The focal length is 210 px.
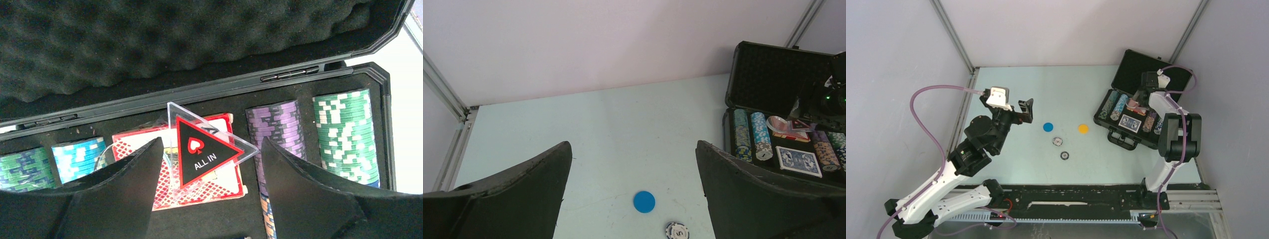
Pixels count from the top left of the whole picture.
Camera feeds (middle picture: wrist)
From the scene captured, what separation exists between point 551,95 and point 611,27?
1.019 feet

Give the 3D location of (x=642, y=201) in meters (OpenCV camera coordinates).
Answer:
(0.016, 0.187, 0.497)

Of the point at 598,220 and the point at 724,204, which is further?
the point at 598,220

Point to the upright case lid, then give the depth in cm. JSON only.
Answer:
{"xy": [782, 70], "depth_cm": 63.8}

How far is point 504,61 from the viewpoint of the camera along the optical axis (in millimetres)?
609

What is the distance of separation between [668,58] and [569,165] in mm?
663

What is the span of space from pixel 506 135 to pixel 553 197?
23.18 inches

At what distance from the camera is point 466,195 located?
5.9cm

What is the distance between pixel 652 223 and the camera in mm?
467

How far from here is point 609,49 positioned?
66.3 centimetres

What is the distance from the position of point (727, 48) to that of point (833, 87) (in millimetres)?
393

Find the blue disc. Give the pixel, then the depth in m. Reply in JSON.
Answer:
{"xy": [644, 201], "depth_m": 0.495}

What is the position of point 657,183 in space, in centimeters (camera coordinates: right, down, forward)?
(5.4, 15.7, 52.9)

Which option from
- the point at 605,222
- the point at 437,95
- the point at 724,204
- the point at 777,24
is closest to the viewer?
the point at 724,204

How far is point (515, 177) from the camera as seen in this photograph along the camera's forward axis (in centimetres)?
8.4

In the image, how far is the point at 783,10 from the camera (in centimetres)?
71.1

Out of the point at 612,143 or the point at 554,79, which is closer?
the point at 612,143

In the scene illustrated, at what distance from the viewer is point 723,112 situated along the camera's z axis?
0.710m

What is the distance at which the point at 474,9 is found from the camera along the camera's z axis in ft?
1.647
